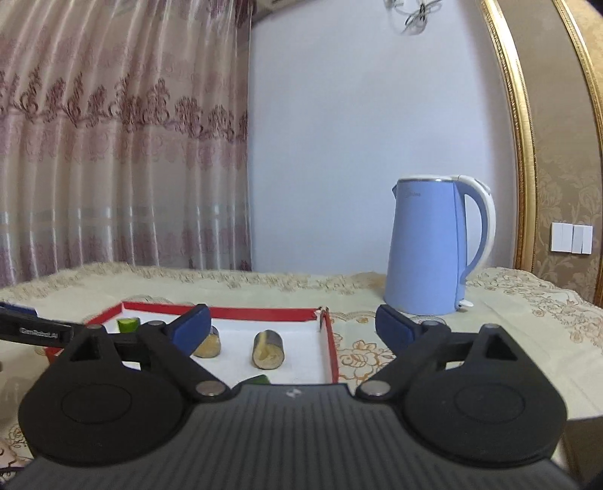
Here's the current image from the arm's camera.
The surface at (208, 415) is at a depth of 5 cm.
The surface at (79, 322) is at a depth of 36 cm.
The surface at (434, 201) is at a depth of 41 cm.
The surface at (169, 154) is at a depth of 108 cm.
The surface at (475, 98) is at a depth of 77 cm.
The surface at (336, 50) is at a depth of 109 cm.
